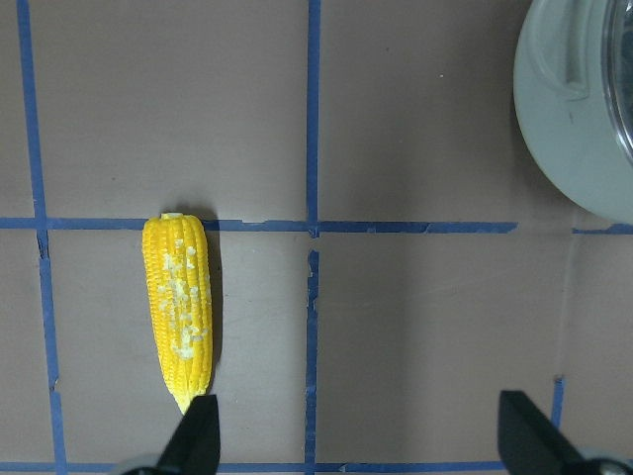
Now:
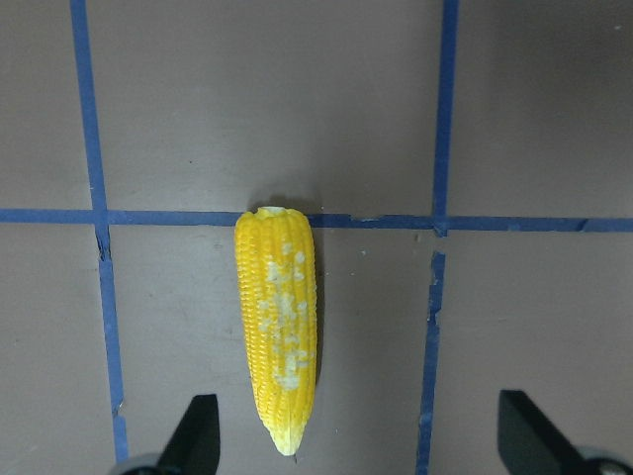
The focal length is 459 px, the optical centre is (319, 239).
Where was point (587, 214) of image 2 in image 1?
[429, 219]
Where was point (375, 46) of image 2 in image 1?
[252, 90]
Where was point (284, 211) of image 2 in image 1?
[181, 215]
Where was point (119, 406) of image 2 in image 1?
[55, 382]
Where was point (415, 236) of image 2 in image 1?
[294, 237]
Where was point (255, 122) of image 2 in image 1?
[162, 148]
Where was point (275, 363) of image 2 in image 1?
[172, 337]
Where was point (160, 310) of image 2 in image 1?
[89, 299]
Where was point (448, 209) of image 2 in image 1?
[319, 215]
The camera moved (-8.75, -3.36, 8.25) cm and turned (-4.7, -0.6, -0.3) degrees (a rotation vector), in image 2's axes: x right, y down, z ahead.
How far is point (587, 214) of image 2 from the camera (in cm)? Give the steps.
In image 1: (429, 219)
Lens distortion: small
Without the rotation = (429, 219) rotated by (4.7, 0.6, 0.3) degrees = (435, 182)
Parallax in x = 435 - 587 = -152 px
Pixels from centre = 435 - 319 = 116 px
Depth = (focal length * move right - pixels from centre * move ahead) / parallax = (459 * (-8.75) - 116 * 8.25) / (-152) = (-4016.25 - 957) / (-152) = -4973.25 / (-152) = 32.7 cm
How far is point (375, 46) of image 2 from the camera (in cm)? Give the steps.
In image 1: (252, 90)
Lens distortion: small
Without the rotation = (252, 90) rotated by (4.7, 0.6, 0.3) degrees = (256, 47)
Parallax in x = 256 - 375 = -119 px
Pixels from centre = 256 - 319 = -63 px
Depth = (focal length * move right - pixels from centre * move ahead) / parallax = (459 * (-8.75) - (-63) * 8.25) / (-119) = (-4016.25 - (-519.75)) / (-119) = -3496.5 / (-119) = 29.4 cm
